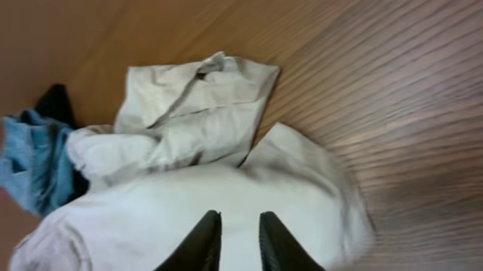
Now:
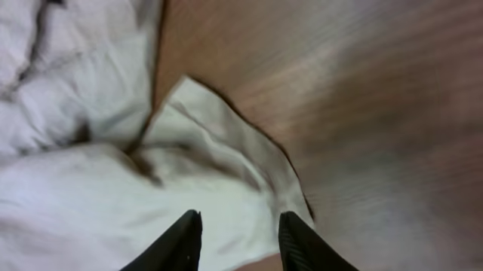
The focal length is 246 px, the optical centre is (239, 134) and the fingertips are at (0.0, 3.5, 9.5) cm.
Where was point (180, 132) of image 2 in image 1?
[269, 159]
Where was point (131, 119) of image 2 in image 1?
[235, 155]
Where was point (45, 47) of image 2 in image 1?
[181, 103]
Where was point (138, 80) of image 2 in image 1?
[246, 130]
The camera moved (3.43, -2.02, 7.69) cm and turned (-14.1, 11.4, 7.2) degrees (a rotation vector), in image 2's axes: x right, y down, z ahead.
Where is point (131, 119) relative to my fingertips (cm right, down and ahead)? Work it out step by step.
Same point in image 1: (235, 155)
Lens distortion: small
With the camera's turn undone = (235, 155) rotated by (14.1, -11.4, -7.2) degrees = (184, 97)
Parallax in x = 184 − 131 = 53 px
Pixels from centre = 184 − 239 = -55 px
Depth = (focal length × move right − pixels from centre × move ahead) ÷ parallax = (246 × 3.43 − (-55) × 7.69) ÷ 53 = (843.78 − (-422.95)) ÷ 53 = 1266.73 ÷ 53 = 23.9 cm
Right of the camera = (x − centre x) × depth ÷ focal length = (131 − 239) × 23.9 ÷ 246 = -10.5 cm
Down from the camera = (y − centre y) × depth ÷ focal length = (119 − 134) × 23.9 ÷ 246 = -1.5 cm
From the fingertips = (right, down, depth) − fingertips = (-10.5, -1.5, 23.9) − (0.0, 3.5, 9.5) = (-10.5, -5.0, 14.4) cm
Between the fingers? no
